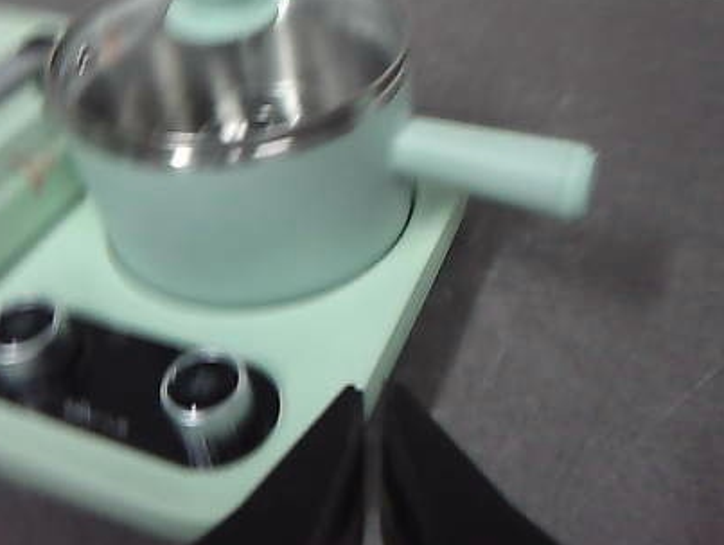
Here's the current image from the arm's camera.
deeper of pixel 290,132 and pixel 374,409 = Pixel 374,409.
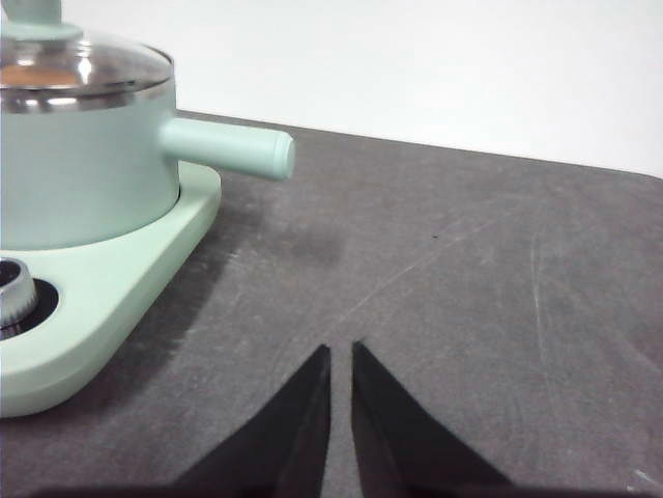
deeper of pixel 20,60 and pixel 251,93 = Pixel 251,93.
